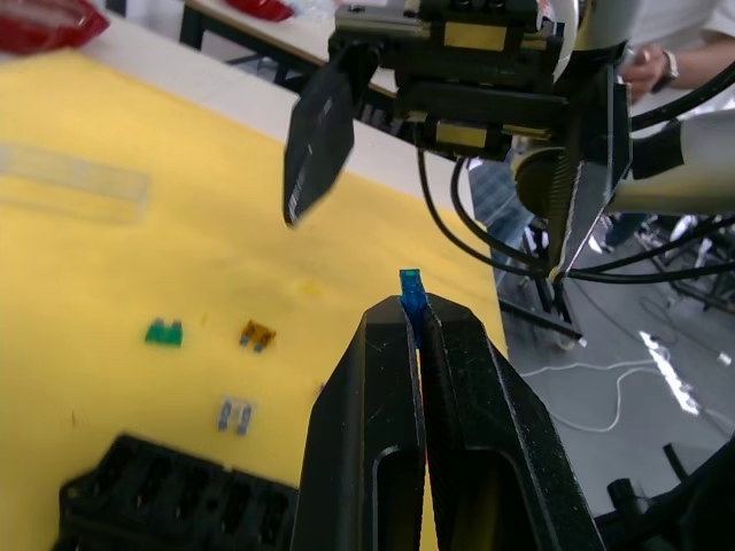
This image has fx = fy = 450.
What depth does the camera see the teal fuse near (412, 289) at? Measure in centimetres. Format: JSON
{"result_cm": 9}
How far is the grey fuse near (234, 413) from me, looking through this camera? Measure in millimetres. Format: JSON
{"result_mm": 229}
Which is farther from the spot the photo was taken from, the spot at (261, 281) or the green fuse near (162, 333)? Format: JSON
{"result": "spot at (261, 281)"}
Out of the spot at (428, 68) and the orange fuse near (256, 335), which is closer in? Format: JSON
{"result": "spot at (428, 68)"}
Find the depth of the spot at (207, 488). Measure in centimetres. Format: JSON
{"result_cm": 17}
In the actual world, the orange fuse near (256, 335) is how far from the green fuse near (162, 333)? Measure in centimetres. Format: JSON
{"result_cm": 5}
